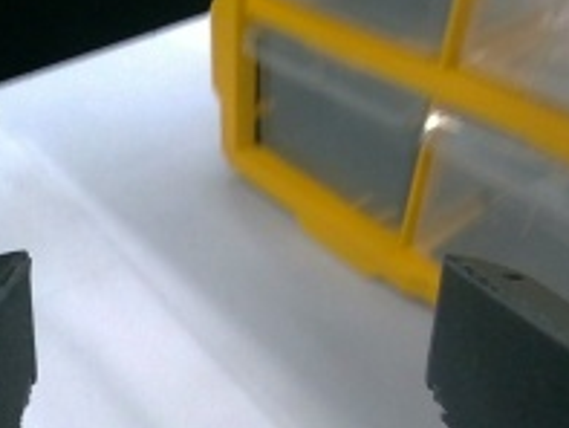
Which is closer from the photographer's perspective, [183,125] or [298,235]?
[298,235]

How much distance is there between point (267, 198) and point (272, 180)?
0.91 inches

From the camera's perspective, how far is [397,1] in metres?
0.284

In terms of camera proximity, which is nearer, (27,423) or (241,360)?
(27,423)

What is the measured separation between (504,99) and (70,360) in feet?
0.721

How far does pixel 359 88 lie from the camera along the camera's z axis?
12.03 inches

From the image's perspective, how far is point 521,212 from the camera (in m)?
0.275

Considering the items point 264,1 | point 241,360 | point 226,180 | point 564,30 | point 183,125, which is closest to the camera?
point 564,30

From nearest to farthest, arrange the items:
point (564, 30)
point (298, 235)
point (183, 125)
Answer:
point (564, 30) → point (298, 235) → point (183, 125)

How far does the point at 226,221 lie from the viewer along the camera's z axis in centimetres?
37.7

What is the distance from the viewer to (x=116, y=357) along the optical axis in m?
0.295

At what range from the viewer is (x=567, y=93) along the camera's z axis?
247 mm

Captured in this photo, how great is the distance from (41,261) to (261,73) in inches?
6.48

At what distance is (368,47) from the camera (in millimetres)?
295

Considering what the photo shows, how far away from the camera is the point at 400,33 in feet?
0.947

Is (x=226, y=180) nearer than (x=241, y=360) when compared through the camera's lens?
No

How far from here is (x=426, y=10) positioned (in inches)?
10.82

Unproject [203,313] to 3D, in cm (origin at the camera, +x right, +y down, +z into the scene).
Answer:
(-4.2, 5.2, 32.0)

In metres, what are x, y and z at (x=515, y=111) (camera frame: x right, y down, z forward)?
(0.084, -0.038, 0.257)

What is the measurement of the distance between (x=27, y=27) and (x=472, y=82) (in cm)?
116.8

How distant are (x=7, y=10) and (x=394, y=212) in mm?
1107

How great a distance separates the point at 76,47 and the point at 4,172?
100.3 centimetres

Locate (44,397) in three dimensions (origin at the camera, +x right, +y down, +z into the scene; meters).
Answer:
(-0.111, 0.085, 0.274)
